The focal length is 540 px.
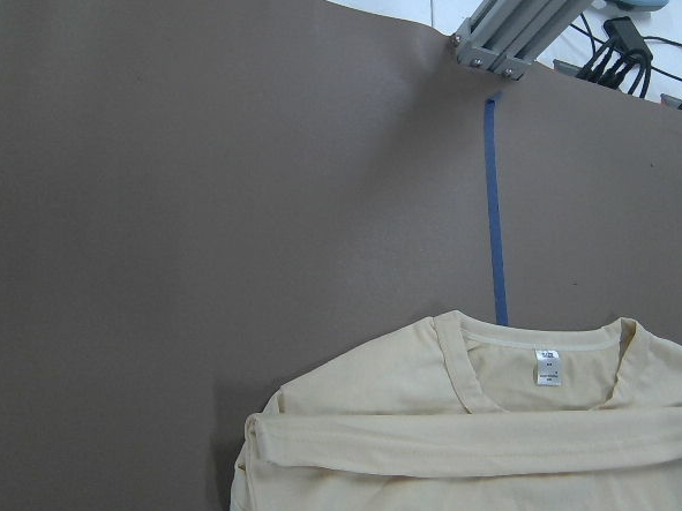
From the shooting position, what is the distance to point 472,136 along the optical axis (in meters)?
0.451

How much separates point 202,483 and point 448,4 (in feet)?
1.947

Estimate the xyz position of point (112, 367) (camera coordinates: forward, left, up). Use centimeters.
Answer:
(30.2, 12.8, -6.3)

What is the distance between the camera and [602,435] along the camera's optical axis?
0.391m

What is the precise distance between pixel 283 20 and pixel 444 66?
14.3cm

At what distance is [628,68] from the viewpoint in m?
0.647

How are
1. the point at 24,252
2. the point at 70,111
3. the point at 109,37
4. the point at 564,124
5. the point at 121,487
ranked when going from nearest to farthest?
the point at 121,487, the point at 24,252, the point at 70,111, the point at 109,37, the point at 564,124

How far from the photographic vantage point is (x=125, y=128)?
13.85 inches

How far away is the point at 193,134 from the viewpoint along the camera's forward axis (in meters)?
0.367

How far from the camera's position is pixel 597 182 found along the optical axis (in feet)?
1.585

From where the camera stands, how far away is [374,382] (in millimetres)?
345

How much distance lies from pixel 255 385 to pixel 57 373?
0.109 meters

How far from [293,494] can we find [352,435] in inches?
1.91

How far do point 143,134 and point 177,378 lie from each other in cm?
16.1

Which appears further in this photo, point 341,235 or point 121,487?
point 341,235

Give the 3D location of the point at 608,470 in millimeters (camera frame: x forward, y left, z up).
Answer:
(385, -195, -156)

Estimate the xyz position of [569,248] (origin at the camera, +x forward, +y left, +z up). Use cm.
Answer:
(44.6, -19.0, 0.6)

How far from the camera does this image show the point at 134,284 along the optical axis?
12.64 inches

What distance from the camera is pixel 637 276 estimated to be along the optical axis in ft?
1.512

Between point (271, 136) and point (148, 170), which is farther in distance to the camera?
point (271, 136)

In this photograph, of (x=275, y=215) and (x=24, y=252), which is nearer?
(x=24, y=252)

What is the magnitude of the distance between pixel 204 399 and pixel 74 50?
0.804 ft

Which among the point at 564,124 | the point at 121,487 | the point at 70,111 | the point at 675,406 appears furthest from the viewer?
the point at 564,124
